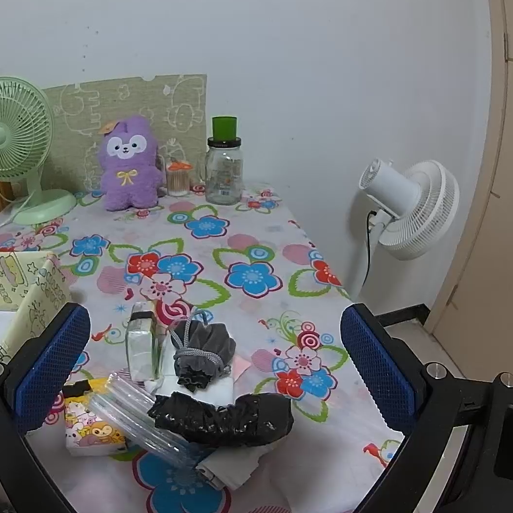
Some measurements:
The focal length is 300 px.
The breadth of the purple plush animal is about 12.1 cm.
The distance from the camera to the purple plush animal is 62.2 cm.
